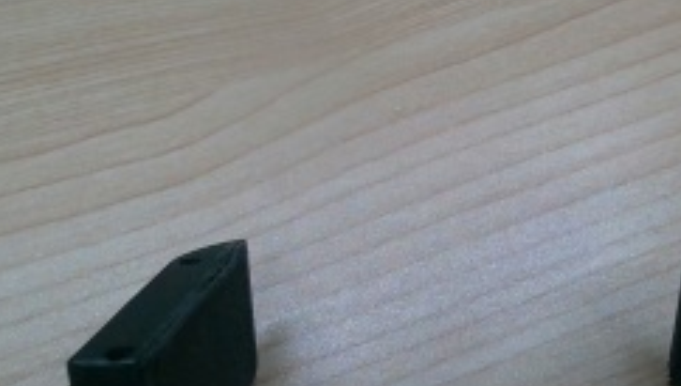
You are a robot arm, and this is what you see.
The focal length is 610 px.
What's the distance from my viewpoint to the point at column 375, row 285?
a) 12 cm b) 24 cm c) 50 cm
a)
From where the camera stands, is the point at column 313, row 345 or the point at column 493, row 88 closer?
a) the point at column 493, row 88 b) the point at column 313, row 345
b)
I want to know how far the point at column 285, row 26 is from the camera.
a) 16 cm b) 10 cm
a)
Tell me how far it is between the point at column 285, row 26 and the point at column 313, row 345.
a) 5 cm b) 8 cm
b)
